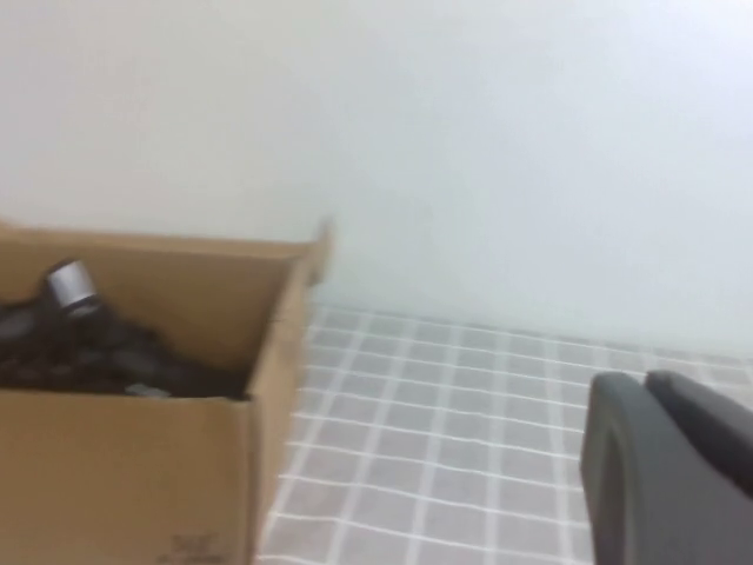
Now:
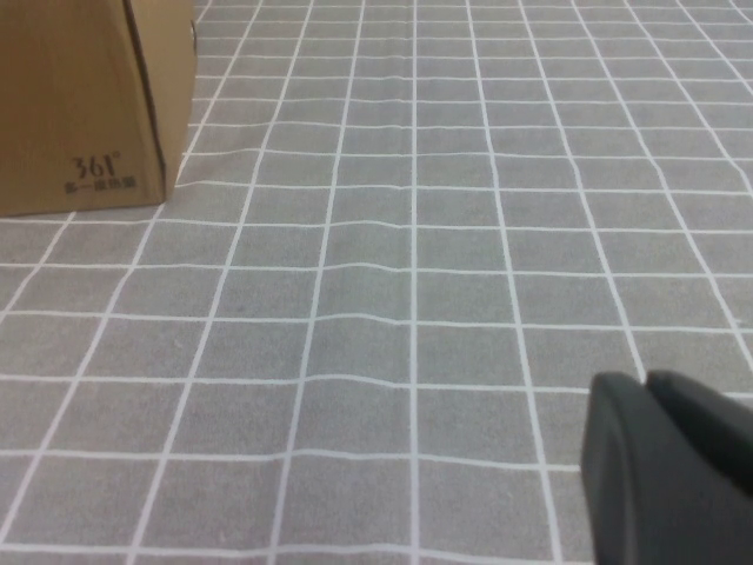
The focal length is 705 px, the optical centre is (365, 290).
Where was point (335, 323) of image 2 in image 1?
out of view
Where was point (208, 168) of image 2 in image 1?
[292, 536]
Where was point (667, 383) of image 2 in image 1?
on the gripper
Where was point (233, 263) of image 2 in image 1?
out of view
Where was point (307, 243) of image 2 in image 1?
out of view
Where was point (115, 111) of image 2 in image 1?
[222, 503]
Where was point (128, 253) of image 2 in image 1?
out of view
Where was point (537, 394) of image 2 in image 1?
out of view
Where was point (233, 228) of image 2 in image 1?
out of view
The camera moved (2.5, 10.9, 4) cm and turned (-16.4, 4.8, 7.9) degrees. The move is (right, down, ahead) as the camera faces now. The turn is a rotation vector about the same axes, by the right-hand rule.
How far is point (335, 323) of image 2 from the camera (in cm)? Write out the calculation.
Same point in image 1: out of view, so can't triangulate
Depth by eye ≈ 33.6 cm
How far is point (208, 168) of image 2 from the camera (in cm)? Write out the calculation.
Same point in image 1: (292, 536)
Lens distortion: small
Without the rotation = (292, 536) rotated by (16.4, -4.8, -7.9) degrees = (257, 338)
Disparity in y = 338 − 168 = 170 px
Pixels from centre = 338 − 290 = 48 px
Depth = (focal length × move down − pixels from centre × move ahead) ÷ disparity = (705 × 10.9 − 48 × 4) ÷ 170 = (7684.5 − 192) ÷ 170 = 7492.5 ÷ 170 = 44.1 cm
